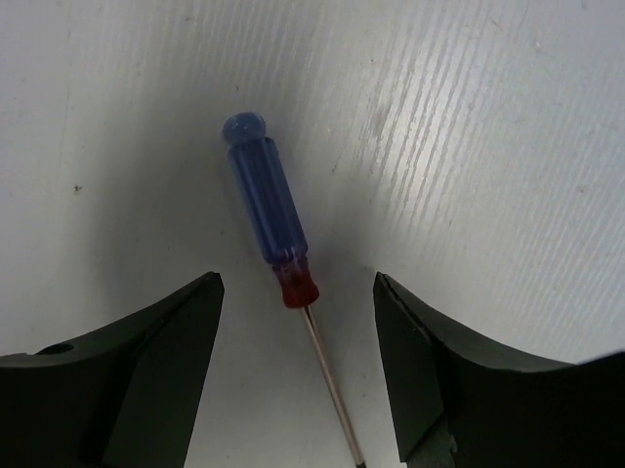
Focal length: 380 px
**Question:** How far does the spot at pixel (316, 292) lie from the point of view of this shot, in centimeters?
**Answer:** 15.2 cm

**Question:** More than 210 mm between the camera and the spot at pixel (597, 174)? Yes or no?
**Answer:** No

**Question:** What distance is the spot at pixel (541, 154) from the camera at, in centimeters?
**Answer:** 14.3 cm

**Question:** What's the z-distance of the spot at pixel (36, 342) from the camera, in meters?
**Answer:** 0.168 m

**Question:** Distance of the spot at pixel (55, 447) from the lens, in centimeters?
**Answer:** 5.9 cm

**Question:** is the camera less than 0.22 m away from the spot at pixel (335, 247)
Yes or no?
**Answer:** Yes

